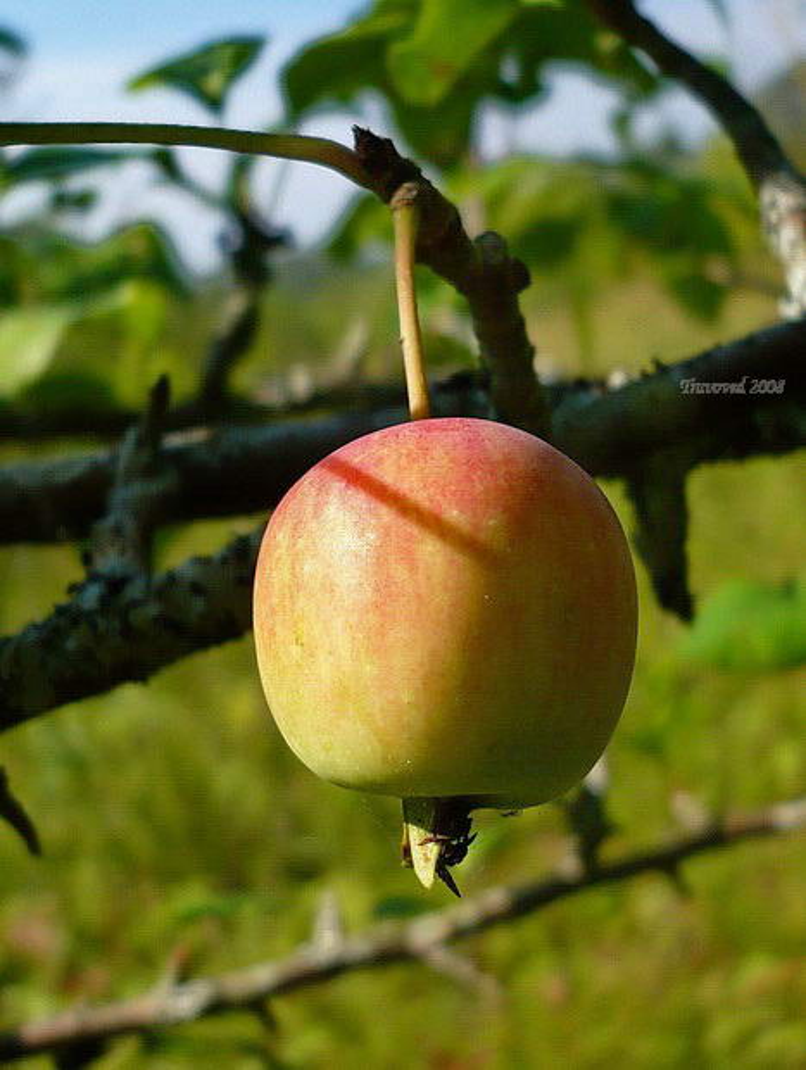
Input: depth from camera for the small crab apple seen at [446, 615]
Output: 0.158 meters
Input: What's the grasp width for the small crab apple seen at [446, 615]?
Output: 0.034 meters
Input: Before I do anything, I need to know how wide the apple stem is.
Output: 0.002 meters
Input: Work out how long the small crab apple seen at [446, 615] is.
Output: 0.064 meters
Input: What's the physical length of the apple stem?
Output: 0.021 meters
